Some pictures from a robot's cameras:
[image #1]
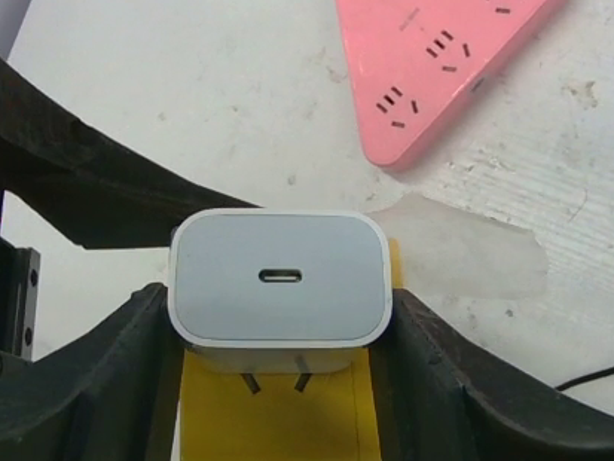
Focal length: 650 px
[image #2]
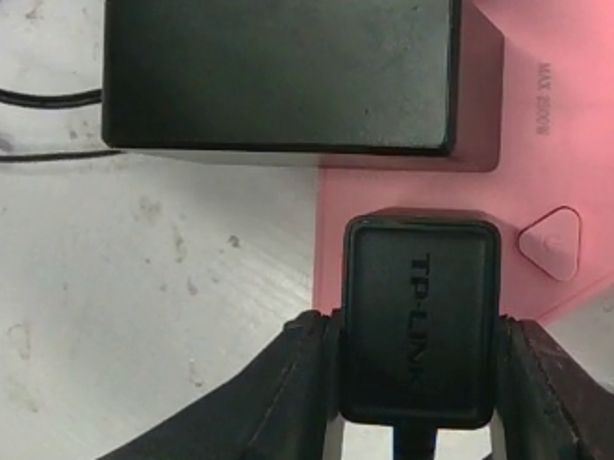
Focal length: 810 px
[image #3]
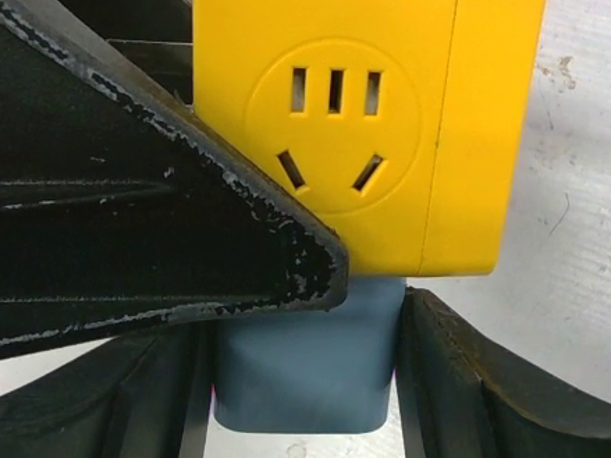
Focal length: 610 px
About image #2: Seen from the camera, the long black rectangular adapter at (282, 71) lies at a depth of 144 millimeters.
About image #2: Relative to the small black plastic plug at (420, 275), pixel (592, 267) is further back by 37 millimeters.
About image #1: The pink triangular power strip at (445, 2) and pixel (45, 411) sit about 345 millimeters from each other.
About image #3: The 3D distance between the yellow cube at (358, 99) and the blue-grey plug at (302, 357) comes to 57 millimeters.
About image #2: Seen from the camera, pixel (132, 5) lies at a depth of 156 millimeters.
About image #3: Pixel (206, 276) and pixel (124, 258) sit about 14 millimeters from each other.
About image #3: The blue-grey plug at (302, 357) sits 129 millimeters from the camera.
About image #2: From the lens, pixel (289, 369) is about 112 millimeters away.
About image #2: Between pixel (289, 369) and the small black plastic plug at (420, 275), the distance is 30 millimeters.
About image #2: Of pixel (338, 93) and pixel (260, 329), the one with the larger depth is pixel (260, 329).
